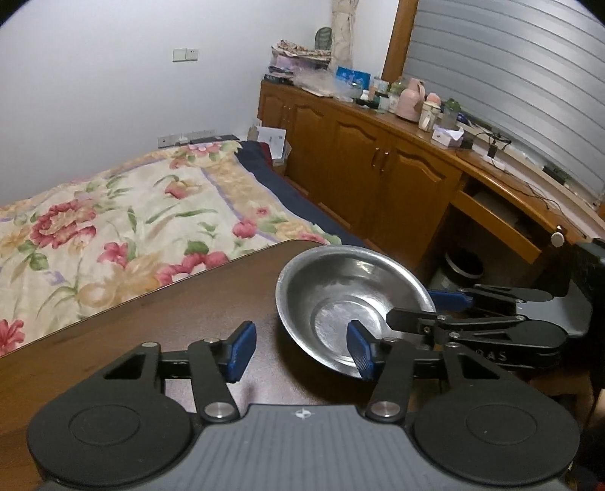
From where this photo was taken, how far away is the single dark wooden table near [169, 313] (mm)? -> 216 millimetres
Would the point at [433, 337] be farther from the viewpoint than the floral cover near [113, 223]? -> no
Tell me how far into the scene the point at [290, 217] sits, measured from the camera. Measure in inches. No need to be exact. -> 33 inches
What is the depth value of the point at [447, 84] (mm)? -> 1228 millimetres
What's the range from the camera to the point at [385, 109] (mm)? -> 1395 millimetres
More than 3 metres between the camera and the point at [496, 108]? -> no
